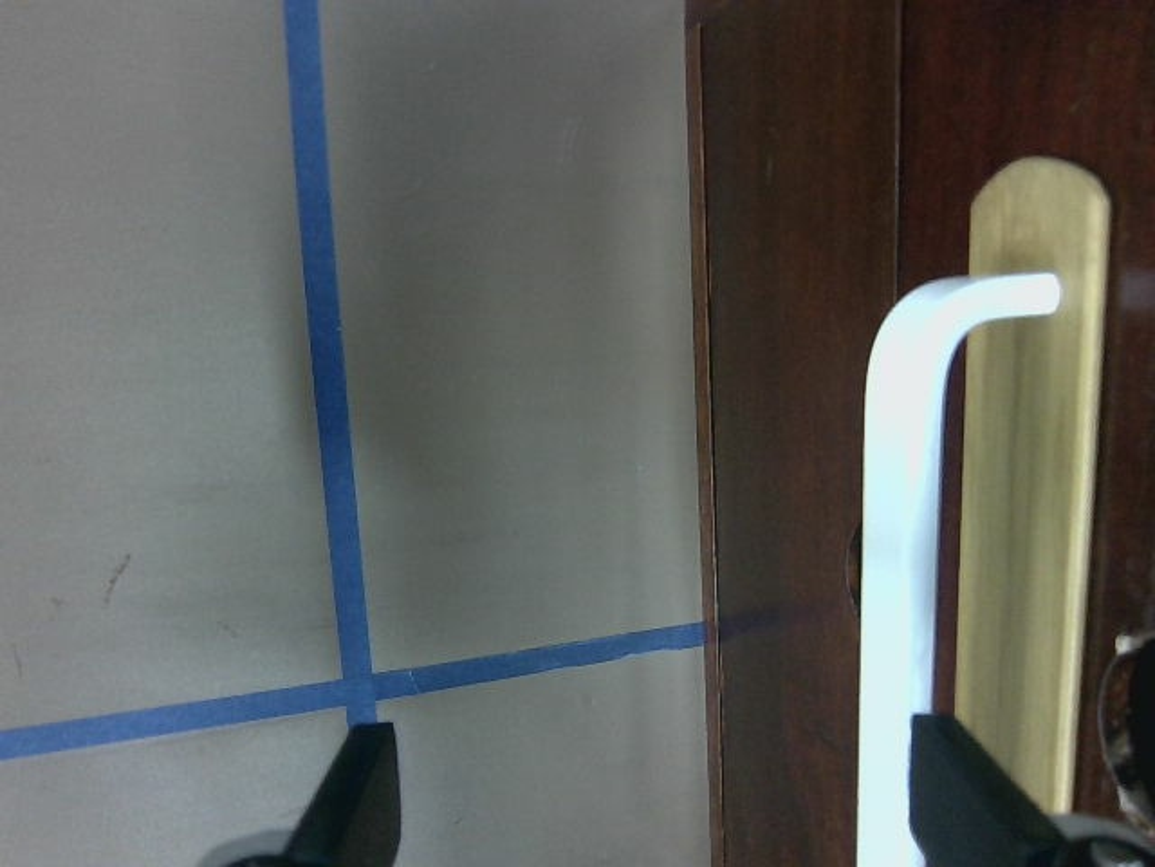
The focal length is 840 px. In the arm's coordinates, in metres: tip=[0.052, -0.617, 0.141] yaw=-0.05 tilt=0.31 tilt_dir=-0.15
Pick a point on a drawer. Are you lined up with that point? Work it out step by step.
Drawer: at (796, 450)
Going straight down, the gripper lands at: (495, 545)
Error right in the picture ~ 0.080 m
Error up in the picture ~ 0.038 m
Picture right, in the arm's axes = (cos(yaw), sin(yaw)) = (cos(-0.05), sin(-0.05)) = (0.999, -0.050)
Picture up, in the arm's axes = (-sin(yaw), cos(yaw)) = (0.050, 0.999)
Move = error right * picture right + error up * picture up = 0.080 * (0.999, -0.050) + 0.038 * (0.050, 0.999) = (0.082, 0.034) m
New position = tip + move = (0.052, -0.617) + (0.082, 0.034) = (0.134, -0.583) m
Length of the move = sqrt(0.082**2 + 0.034**2) = 0.089 m
Lined up (within 0.02 m)? 0.089 >= 0.02, so no
